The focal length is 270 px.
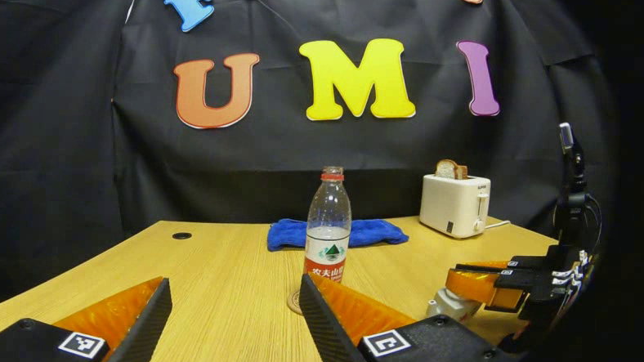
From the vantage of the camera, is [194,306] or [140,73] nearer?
[194,306]

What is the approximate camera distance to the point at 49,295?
0.19 meters

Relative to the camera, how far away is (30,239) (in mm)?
352

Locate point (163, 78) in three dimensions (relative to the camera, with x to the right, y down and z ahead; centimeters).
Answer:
(-48.3, -38.2, 66.5)

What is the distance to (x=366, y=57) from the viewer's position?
2.300 feet

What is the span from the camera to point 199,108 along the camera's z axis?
67.5 centimetres

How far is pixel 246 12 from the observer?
0.67 m

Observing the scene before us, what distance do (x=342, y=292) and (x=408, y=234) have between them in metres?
0.54

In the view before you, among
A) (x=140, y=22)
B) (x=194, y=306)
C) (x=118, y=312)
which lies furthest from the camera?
(x=140, y=22)

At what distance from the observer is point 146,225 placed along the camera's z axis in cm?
71.1

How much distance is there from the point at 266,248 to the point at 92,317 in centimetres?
49.3

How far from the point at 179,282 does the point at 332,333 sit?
0.37 metres

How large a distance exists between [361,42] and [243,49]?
0.37m

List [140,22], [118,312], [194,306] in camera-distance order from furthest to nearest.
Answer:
[140,22] → [194,306] → [118,312]

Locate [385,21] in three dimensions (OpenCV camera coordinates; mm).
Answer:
(259, -576, 704)

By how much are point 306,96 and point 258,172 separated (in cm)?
27.5

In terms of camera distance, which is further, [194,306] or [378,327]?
[194,306]

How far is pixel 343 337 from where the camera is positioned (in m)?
0.09

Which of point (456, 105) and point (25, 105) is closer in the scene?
point (25, 105)

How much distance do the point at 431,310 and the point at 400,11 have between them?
94.7cm

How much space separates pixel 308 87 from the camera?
69.8 centimetres

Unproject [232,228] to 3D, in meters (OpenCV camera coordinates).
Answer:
(-0.239, 0.150, 0.672)

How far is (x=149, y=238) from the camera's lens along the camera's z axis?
1.730 feet
